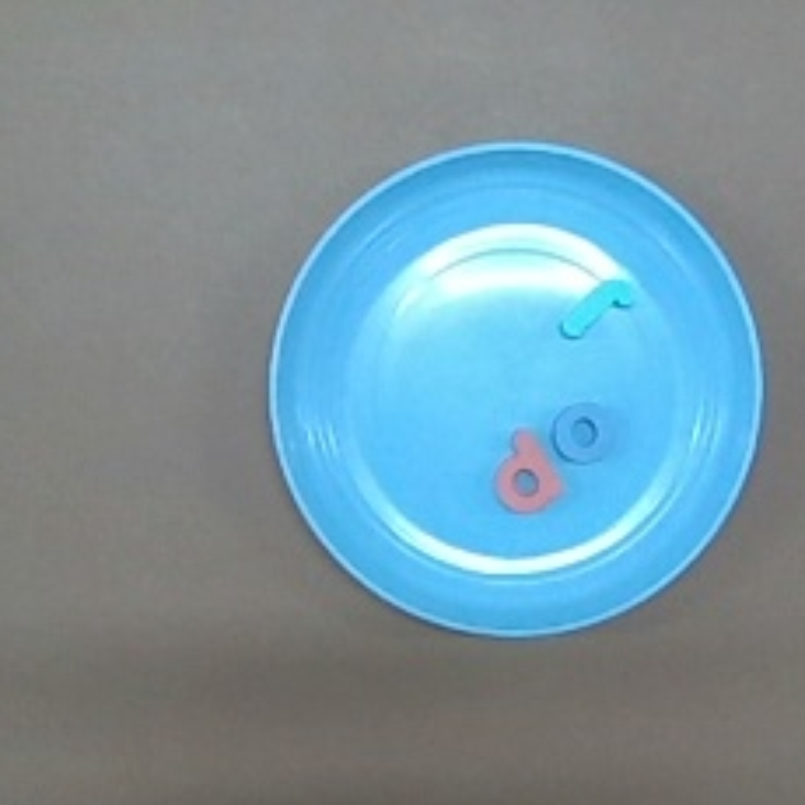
(1) Any idea how wide the blue plate is in cm?
Solution: 20 cm
